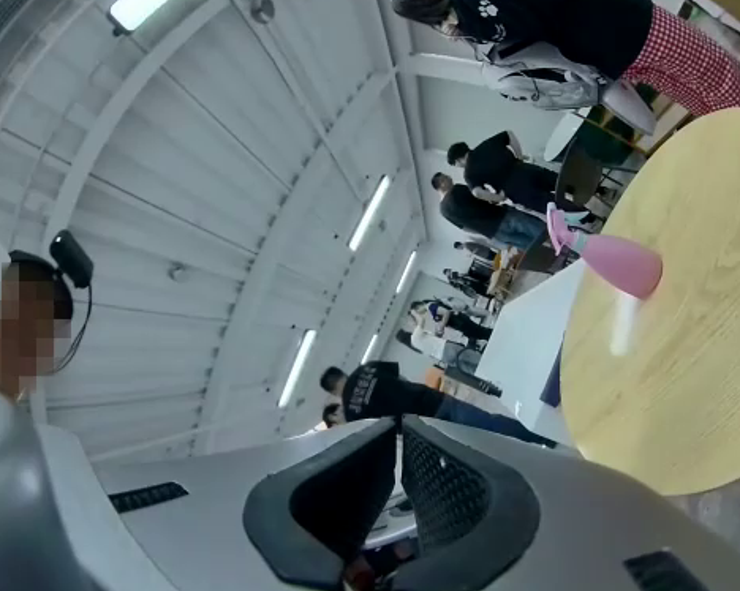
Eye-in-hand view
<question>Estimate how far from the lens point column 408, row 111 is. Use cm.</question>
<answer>About 283.6 cm from the camera.</answer>
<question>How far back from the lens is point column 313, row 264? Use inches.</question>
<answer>Approximately 114.4 in.</answer>
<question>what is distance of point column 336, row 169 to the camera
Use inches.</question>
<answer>Close to 98.1 in.</answer>
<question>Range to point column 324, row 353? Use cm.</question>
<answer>The camera is 387.3 cm from point column 324, row 353.</answer>
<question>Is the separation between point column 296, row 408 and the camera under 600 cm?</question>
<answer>yes</answer>
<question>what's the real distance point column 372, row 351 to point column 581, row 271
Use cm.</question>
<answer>Roughly 355.5 cm in a straight line.</answer>
